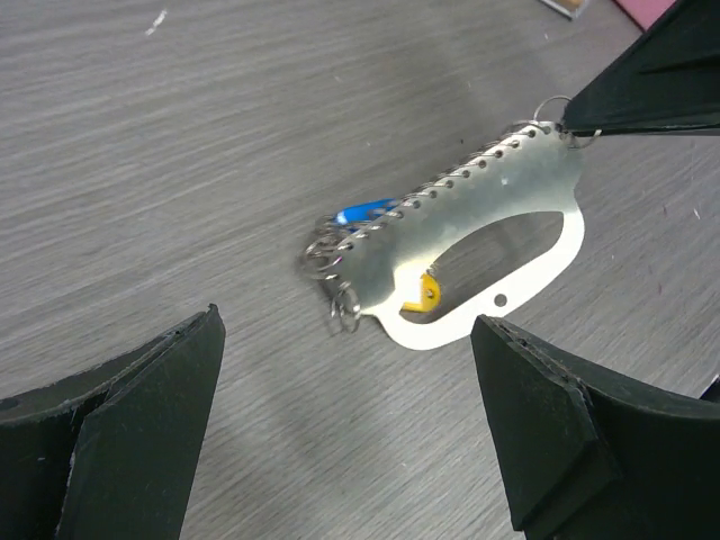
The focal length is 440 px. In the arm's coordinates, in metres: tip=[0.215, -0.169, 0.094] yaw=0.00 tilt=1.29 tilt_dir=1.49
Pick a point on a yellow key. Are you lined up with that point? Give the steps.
Yellow key: pixel (429, 303)
Where the gripper would land if it went straight down: (307, 370)
Gap right in the image ≈ 0.067 m
Gap up in the image ≈ 0.040 m
Image right, in the arm's axes = (cos(yaw), sin(yaw)) = (cos(0.00), sin(0.00)) = (1.000, 0.000)
Image up, in the arm's axes = (-sin(yaw), cos(yaw)) = (0.000, 1.000)
Move = gap right × image right + gap up × image up = 0.067 × (1.000, 0.000) + 0.040 × (0.000, 1.000) = (0.067, 0.040) m
New position = tip + move = (0.215, -0.169) + (0.067, 0.040) = (0.282, -0.129) m
Length of the move = √(0.067² + 0.040²) = 0.078 m
Lined up (within 0.02 m)? 0.078 ≥ 0.02, so no
